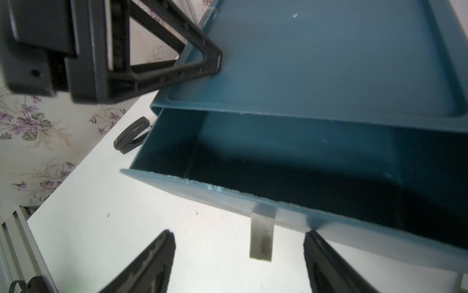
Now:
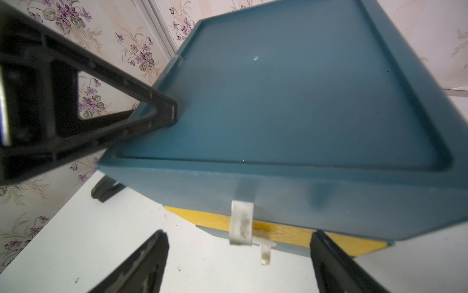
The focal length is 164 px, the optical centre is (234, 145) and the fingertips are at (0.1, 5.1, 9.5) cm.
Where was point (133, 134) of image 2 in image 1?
[187, 77]
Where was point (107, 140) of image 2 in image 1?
[169, 79]
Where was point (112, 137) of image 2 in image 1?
[172, 77]
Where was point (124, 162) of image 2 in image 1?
[176, 105]
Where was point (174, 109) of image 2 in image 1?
[219, 59]
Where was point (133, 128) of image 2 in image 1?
[187, 72]
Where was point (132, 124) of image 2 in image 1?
[188, 67]
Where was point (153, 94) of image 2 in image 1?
[205, 41]
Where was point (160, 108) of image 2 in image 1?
[209, 55]
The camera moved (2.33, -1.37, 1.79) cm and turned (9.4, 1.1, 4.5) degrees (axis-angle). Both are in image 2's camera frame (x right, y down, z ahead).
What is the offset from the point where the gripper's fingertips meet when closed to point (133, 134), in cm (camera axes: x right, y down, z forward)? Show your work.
Match in image 1: (187, 77)
Lens distortion: small
Corrected for the turn = (187, 77) rotated by (-9.4, -1.1, -4.5) degrees = (182, 110)
Shift in x = 182 - 133 = 49 px
Pixels from centre = 182 - 234 = -52 px
Depth = (focal length * move right - pixels from centre * move ahead) / shift = (164 * 2.33 - (-52) * 1.79) / 49 = (382.12 - (-93.08)) / 49 = 475.2 / 49 = 9.7 cm
Right of the camera = (x - centre x) * depth / focal length = (133 - 234) * 9.7 / 164 = -6.0 cm
Down from the camera = (y - centre y) * depth / focal length = (134 - 145) * 9.7 / 164 = -0.7 cm
From the fingertips = (right, down, depth) - fingertips = (-6.0, -0.7, 9.7) - (0.1, 5.1, 9.5) = (-6.1, -5.8, 0.2) cm
Between the fingers? no
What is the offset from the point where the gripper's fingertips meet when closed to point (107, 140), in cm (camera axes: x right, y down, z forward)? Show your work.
Match in image 1: (169, 79)
Lens distortion: small
Corrected for the turn = (169, 79) rotated by (-9.4, -1.1, -4.5) degrees = (165, 113)
Shift in x = 165 - 107 = 58 px
Pixels from centre = 165 - 234 = -69 px
Depth = (focal length * move right - pixels from centre * move ahead) / shift = (164 * 2.33 - (-69) * 1.79) / 58 = (382.12 - (-123.51)) / 58 = 505.63 / 58 = 8.7 cm
Right of the camera = (x - centre x) * depth / focal length = (107 - 234) * 8.7 / 164 = -6.7 cm
Down from the camera = (y - centre y) * depth / focal length = (140 - 145) * 8.7 / 164 = -0.3 cm
From the fingertips = (right, down, depth) - fingertips = (-6.7, -0.3, 8.7) - (0.1, 5.1, 9.5) = (-6.8, -5.4, -0.8) cm
Between the fingers? no
